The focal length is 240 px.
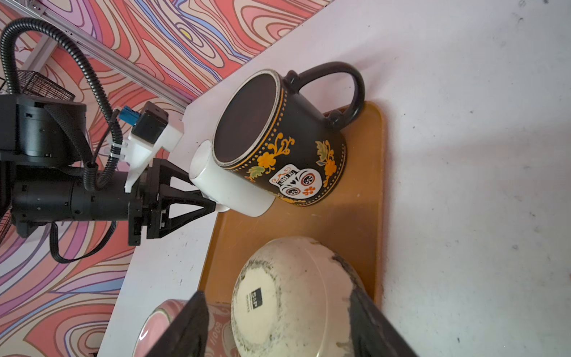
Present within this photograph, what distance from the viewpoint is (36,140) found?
0.22 metres

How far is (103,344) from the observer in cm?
58.3

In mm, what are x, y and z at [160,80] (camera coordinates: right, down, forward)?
(-420, -306, 774)

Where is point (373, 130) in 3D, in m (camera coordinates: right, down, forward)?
(0.093, -0.049, 0.261)

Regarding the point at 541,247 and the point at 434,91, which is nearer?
the point at 541,247

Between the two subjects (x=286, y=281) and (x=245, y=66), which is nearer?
(x=286, y=281)

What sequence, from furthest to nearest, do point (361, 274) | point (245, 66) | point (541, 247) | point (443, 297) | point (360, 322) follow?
1. point (245, 66)
2. point (361, 274)
3. point (443, 297)
4. point (541, 247)
5. point (360, 322)

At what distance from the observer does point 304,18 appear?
19.08 inches

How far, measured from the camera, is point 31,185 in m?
0.24

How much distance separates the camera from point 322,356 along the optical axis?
15.2cm

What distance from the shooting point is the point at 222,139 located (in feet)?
0.81

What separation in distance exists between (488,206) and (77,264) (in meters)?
0.84

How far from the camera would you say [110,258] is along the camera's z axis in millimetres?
672

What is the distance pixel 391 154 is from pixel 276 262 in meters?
0.15

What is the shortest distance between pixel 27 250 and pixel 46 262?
46mm

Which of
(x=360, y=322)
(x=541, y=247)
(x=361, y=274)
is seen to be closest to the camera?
(x=360, y=322)

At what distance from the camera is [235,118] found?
246 millimetres

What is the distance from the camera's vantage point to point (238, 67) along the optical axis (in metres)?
0.65

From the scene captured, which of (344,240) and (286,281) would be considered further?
(344,240)

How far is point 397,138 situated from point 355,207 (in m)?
0.08

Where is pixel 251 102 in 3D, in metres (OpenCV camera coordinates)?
(-0.034, -0.070, 0.234)

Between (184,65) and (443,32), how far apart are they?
0.66m

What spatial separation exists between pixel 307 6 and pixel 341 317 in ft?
1.64
